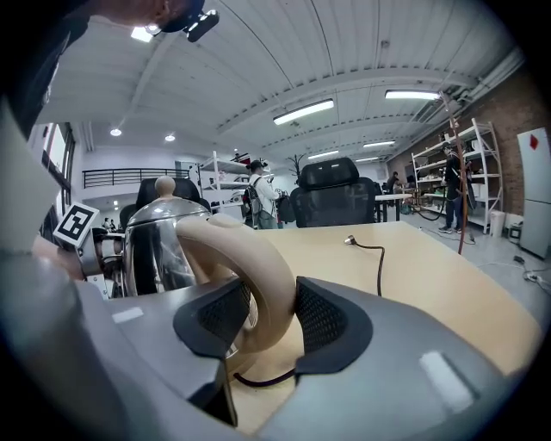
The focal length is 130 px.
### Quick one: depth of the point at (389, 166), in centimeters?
It's roughly 312.9 centimeters from the lens.

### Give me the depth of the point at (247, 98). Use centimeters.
135.1 centimeters.

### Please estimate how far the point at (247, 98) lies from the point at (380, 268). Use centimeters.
They're about 210.5 centimeters apart.

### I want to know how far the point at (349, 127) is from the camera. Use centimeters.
Roughly 216.9 centimeters from the viewpoint.

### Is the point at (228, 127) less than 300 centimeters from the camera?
Yes.

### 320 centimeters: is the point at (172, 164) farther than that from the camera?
Yes.

